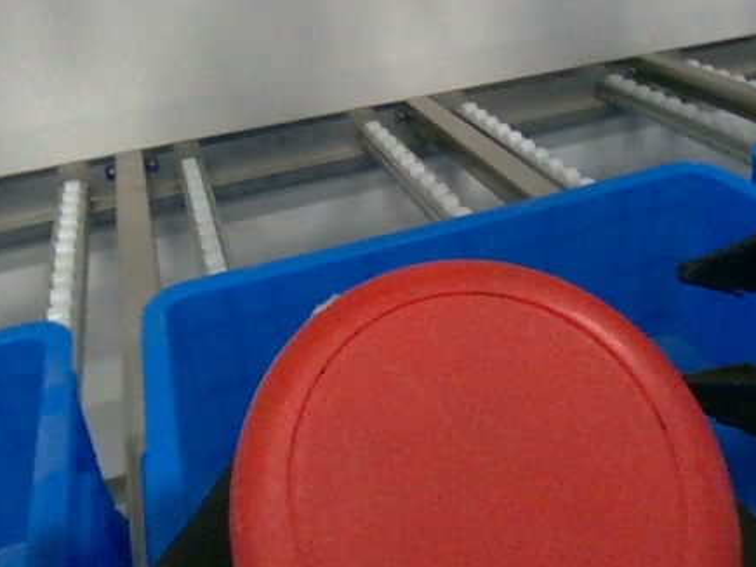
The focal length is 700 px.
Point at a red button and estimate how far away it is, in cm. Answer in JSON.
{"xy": [468, 421], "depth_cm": 7.6}
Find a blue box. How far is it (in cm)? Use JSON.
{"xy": [616, 235], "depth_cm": 53.0}
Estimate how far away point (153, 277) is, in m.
0.721
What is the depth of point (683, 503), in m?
0.071
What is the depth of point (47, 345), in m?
0.390
